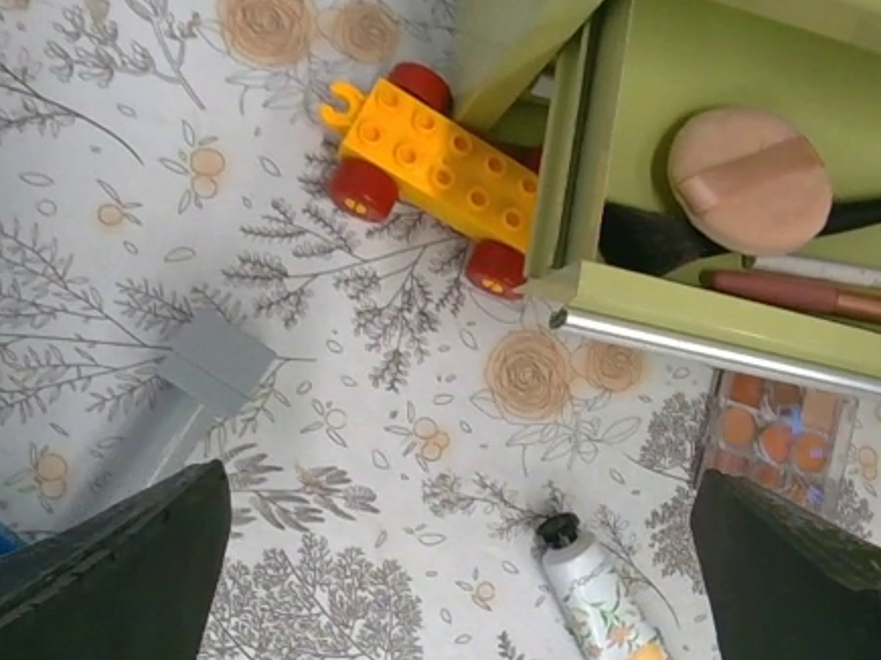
If a tool sits on the right side of the brush seen at column 649, row 243 in the camera's view and pushes it sideways, will the brush seen at column 649, row 243 move away from the gripper?
No.
From the camera's view, the space between the orange toy car seen at column 412, row 158 and the brush seen at column 649, row 243 lies on which side of the orange toy car seen at column 412, row 158, left or right?
Right.
